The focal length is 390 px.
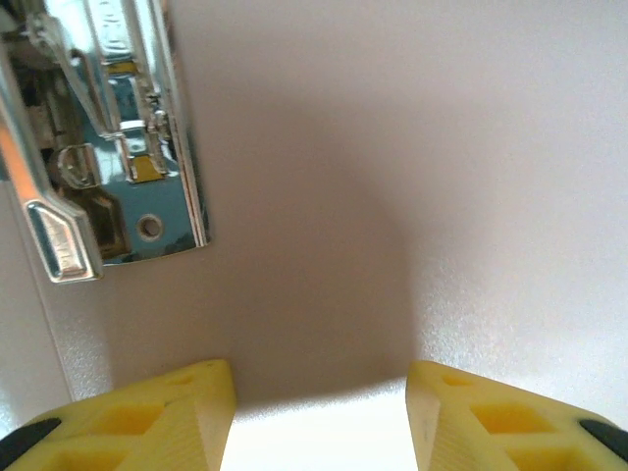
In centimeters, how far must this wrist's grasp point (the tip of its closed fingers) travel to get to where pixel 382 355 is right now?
1.7

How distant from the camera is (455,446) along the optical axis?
64 millimetres

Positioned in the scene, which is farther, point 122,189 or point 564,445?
point 122,189

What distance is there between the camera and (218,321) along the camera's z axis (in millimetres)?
94

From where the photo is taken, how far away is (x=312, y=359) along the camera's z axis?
0.099 metres

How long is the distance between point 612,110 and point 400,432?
0.095 m

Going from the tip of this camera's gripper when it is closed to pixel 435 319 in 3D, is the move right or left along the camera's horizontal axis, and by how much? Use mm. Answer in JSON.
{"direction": "right", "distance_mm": 29}

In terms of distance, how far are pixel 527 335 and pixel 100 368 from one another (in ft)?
0.353

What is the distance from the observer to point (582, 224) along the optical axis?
95mm

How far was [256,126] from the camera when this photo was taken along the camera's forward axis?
0.082 meters

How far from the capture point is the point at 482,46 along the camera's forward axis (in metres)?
0.084

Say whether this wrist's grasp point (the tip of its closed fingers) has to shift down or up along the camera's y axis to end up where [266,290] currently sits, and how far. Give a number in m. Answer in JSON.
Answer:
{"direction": "up", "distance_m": 0.021}

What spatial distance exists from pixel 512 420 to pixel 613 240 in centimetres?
5.7

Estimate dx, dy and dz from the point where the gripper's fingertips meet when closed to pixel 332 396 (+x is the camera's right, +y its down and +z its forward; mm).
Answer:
(4, 8, 8)

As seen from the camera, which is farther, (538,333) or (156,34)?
(538,333)

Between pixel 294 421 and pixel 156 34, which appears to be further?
pixel 294 421

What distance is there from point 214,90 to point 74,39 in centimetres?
2.7

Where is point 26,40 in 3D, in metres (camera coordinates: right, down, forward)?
(-0.053, -0.036, 0.071)

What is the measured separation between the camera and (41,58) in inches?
2.85

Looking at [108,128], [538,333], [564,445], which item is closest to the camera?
[564,445]

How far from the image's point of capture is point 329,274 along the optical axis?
94 millimetres

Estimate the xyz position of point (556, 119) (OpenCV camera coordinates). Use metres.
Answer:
(0.057, -0.028, 0.090)

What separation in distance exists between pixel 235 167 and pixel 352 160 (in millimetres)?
26

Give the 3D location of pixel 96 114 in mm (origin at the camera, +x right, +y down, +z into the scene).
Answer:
(-43, -25, 77)

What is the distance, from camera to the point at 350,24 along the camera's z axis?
7.8 cm

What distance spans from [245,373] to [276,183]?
0.049m

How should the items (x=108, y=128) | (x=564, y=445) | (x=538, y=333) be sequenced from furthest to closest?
(x=538, y=333), (x=108, y=128), (x=564, y=445)
